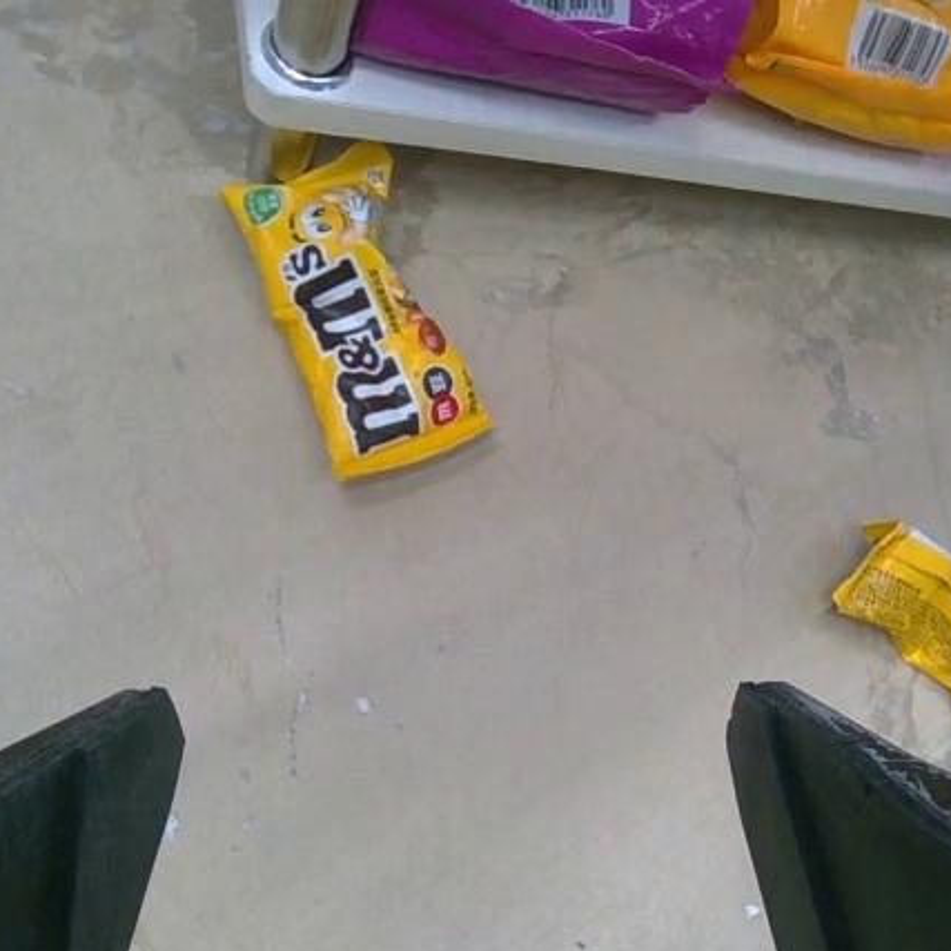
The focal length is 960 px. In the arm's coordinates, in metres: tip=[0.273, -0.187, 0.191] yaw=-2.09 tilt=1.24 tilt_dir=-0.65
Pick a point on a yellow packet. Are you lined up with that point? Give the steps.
Yellow packet: pixel (377, 361)
Spot straight below the gripper: (277, 817)
Offset right in the image ≈ 0.016 m
Offset up in the image ≈ 0.155 m
Image right, in the arm's axes = (cos(yaw), sin(yaw)) = (cos(-2.09), sin(-2.09)) = (-0.496, -0.868)
Image up, in the arm's axes = (-sin(yaw), cos(yaw)) = (0.868, -0.496)
Move = offset right × image right + offset up × image up = 0.016 × (-0.496, -0.868) + 0.155 × (0.868, -0.496) = (0.127, -0.091) m
Goal = tip + move = (0.273, -0.187) + (0.127, -0.091) = (0.400, -0.278) m
Distance to move = √(0.127² + (-0.091)²) = 0.156 m
Lined up (within 0.02 m)? 0.156 ≥ 0.02, so no
